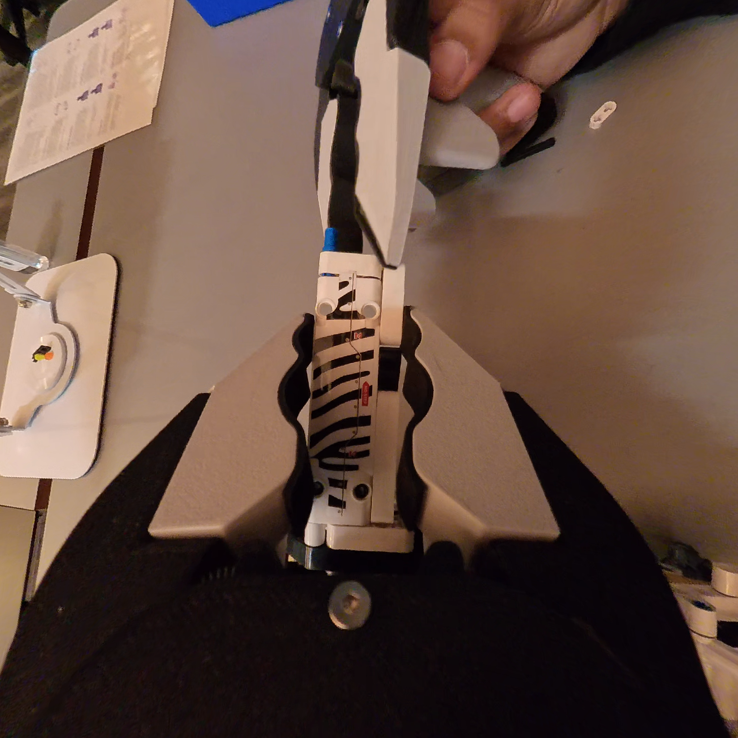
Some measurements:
Prompt: What depth would a depth sensor at the camera report for the spot at <715, 165>? I need it in mm. Digits only.
Response: 192

Prompt: is the spot at <734, 589> more distant from the lens than the spot at <216, 223>
True or false?
Response: False

Prompt: Camera distance of the spot at <140, 574>? I need it in mm. Digits only.
Response: 57

Prompt: Which is the more faraway one, the spot at <547, 569> or the spot at <98, 108>?
Response: spot at <98, 108>

Prompt: depth of the spot at <270, 198>
I need it in mm. Digits only.
Response: 297

